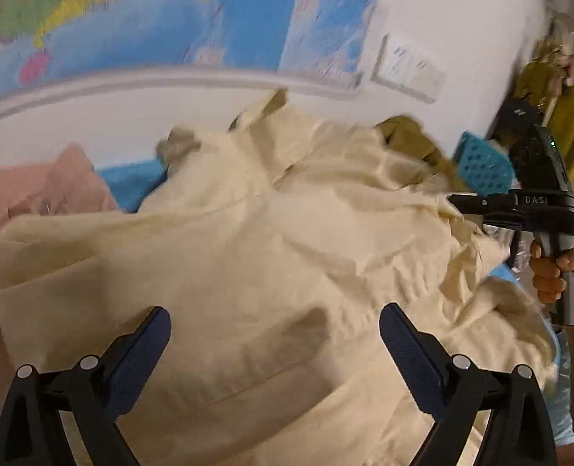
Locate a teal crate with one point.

column 482, row 162

